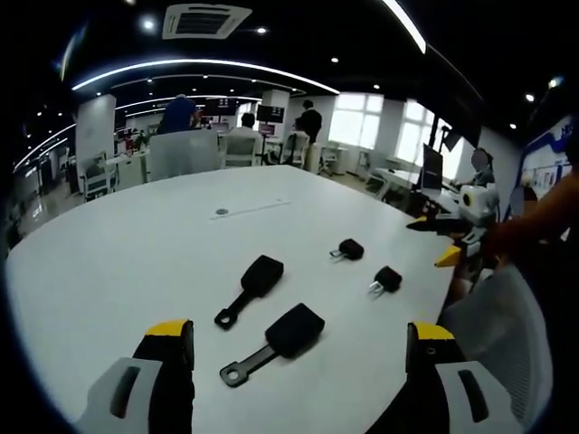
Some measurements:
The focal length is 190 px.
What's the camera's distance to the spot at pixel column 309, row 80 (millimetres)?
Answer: 4029 mm
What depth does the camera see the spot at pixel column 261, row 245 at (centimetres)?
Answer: 42.5 cm
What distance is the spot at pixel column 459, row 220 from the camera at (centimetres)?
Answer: 27.8 cm
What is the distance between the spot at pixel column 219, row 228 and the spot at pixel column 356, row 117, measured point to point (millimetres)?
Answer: 5332 mm
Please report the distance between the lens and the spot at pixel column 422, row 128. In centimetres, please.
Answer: 327.1 cm
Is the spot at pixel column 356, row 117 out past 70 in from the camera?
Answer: yes
